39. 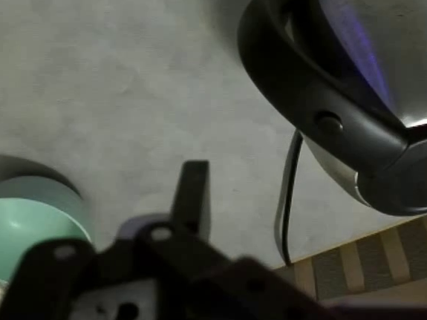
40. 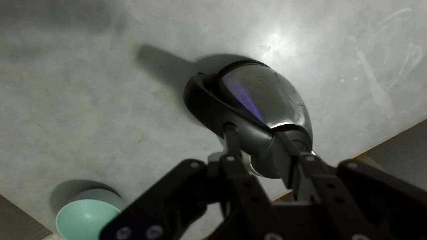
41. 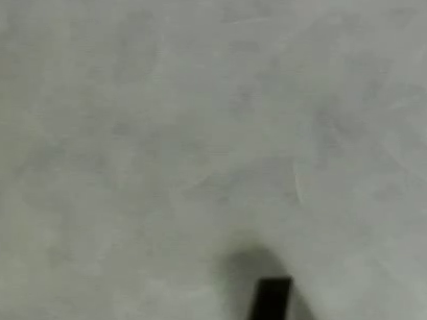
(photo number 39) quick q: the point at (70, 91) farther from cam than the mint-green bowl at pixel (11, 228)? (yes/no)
no

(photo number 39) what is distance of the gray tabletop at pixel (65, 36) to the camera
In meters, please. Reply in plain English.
The range from the camera to the gray tabletop at pixel (65, 36) is 0.544 metres.

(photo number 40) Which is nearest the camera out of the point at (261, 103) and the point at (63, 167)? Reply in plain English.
In the depth comparison of the point at (261, 103) and the point at (63, 167), the closer one is the point at (261, 103).

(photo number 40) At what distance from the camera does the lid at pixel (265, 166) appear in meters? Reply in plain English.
The camera sees the lid at pixel (265, 166) at a depth of 0.317 metres.

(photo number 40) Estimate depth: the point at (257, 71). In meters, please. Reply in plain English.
The point at (257, 71) has a depth from the camera of 0.398 metres.

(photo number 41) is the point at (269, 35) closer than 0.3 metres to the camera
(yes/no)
no

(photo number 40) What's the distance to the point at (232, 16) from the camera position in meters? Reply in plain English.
Measured from the camera, the point at (232, 16) is 0.447 metres away.

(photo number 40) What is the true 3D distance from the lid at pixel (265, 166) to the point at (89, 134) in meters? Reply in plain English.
The point at (89, 134) lies at a distance from the lid at pixel (265, 166) of about 0.391 metres.

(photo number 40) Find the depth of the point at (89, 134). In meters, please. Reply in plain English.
The point at (89, 134) sits 0.521 metres from the camera.

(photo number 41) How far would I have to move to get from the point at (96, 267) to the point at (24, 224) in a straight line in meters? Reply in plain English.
Taking depth into account, the point at (96, 267) and the point at (24, 224) are 0.058 metres apart.

